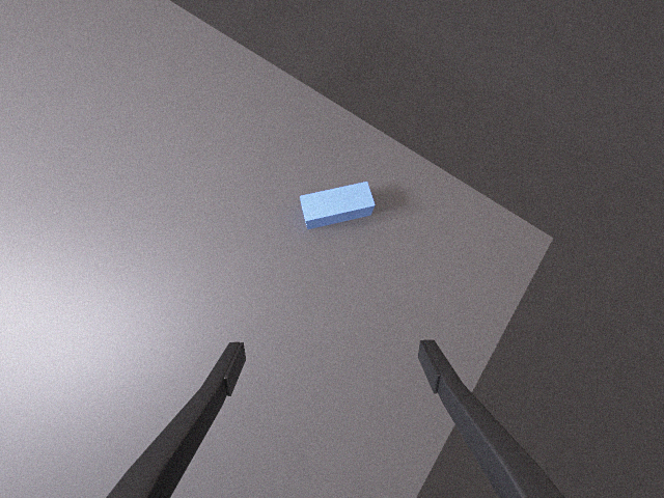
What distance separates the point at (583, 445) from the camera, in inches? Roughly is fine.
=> 44 in.
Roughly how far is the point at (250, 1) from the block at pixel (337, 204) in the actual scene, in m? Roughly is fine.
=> 2.28 m.
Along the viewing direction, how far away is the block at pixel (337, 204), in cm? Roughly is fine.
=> 39 cm.
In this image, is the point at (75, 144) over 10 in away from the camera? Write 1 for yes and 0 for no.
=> 1
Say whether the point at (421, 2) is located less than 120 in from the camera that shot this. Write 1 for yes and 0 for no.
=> 1
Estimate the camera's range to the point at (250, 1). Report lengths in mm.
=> 1824 mm.
